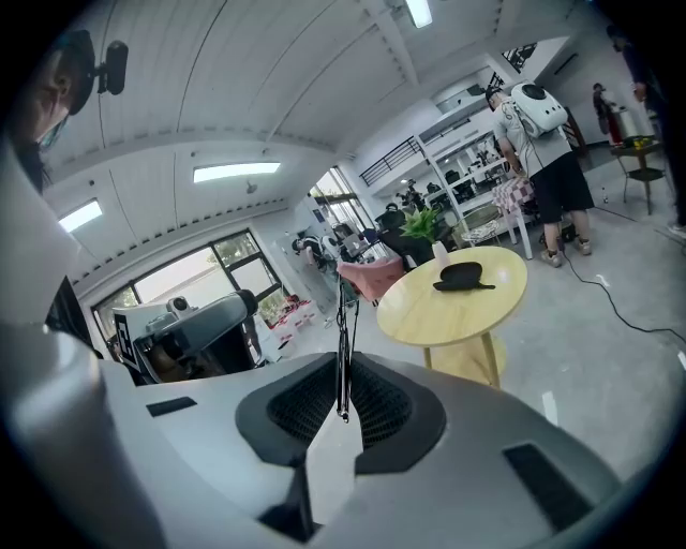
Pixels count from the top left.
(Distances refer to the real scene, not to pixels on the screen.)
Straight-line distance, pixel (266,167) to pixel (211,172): 76 centimeters.
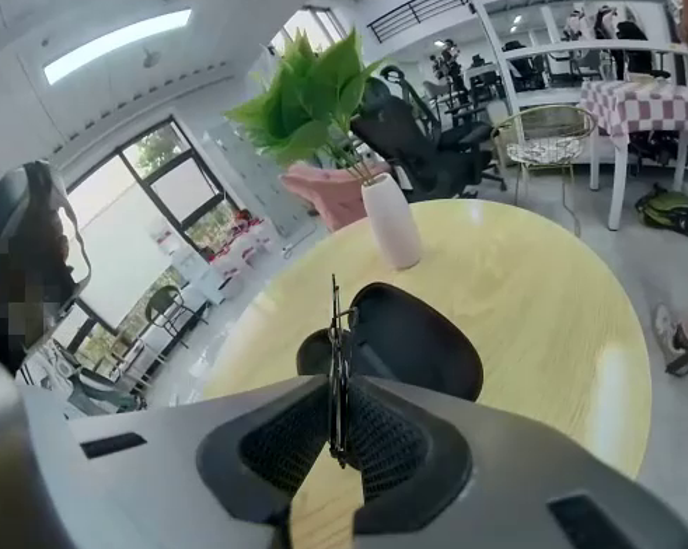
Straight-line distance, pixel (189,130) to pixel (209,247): 173 centimeters.
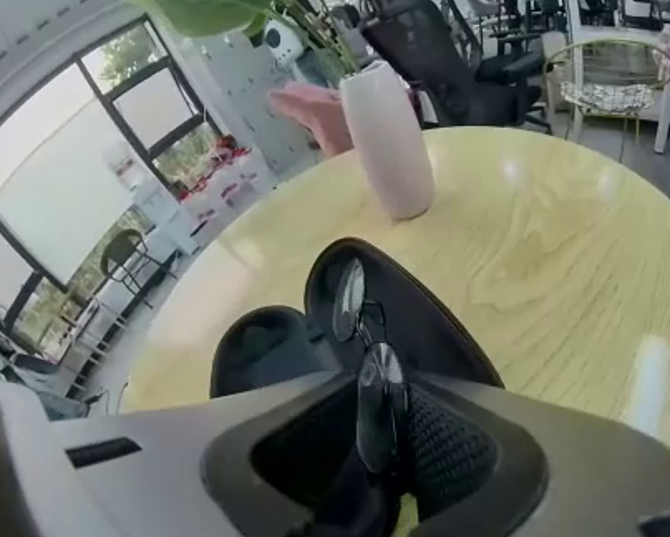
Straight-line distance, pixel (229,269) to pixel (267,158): 276 centimeters.
